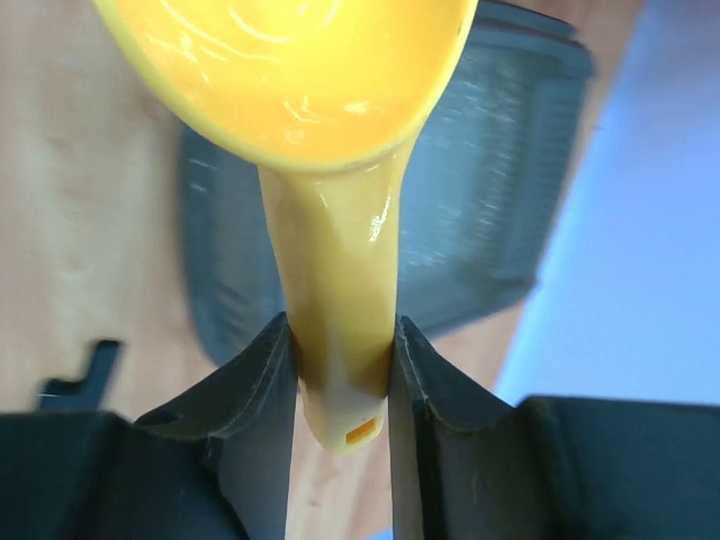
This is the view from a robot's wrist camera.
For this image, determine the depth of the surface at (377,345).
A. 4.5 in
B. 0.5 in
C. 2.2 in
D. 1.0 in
A. 4.5 in

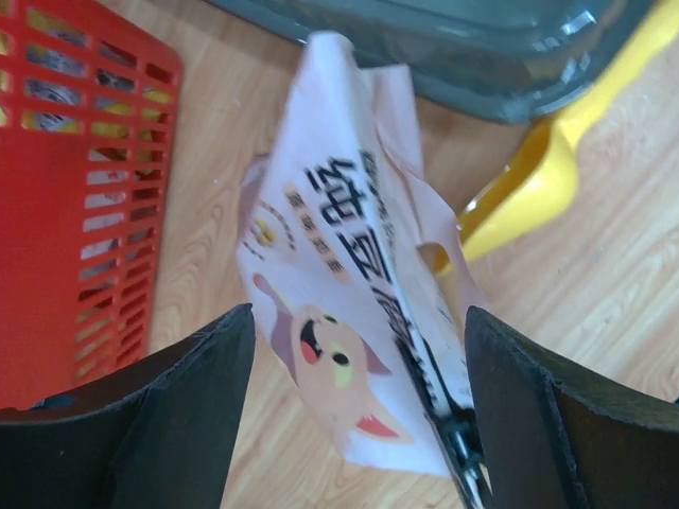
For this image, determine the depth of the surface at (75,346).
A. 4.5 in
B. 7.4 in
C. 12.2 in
C. 12.2 in

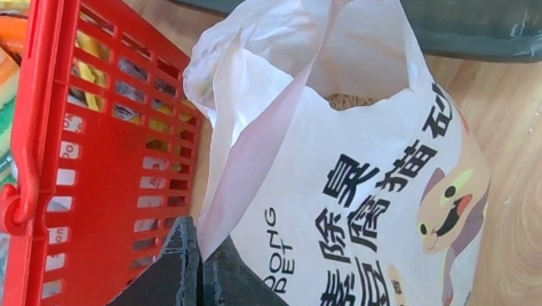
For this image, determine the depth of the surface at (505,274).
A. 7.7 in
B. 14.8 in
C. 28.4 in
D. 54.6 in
B. 14.8 in

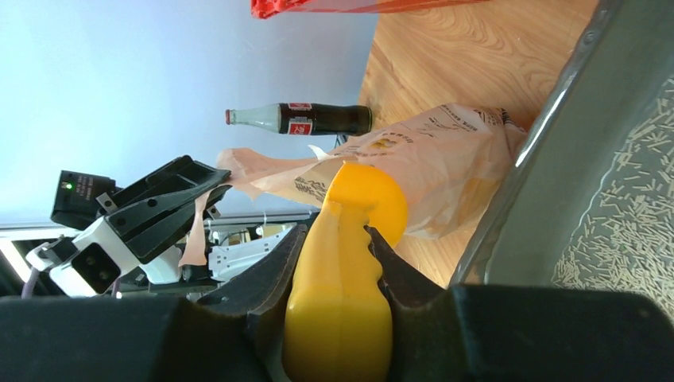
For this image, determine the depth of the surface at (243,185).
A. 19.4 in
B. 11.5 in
B. 11.5 in

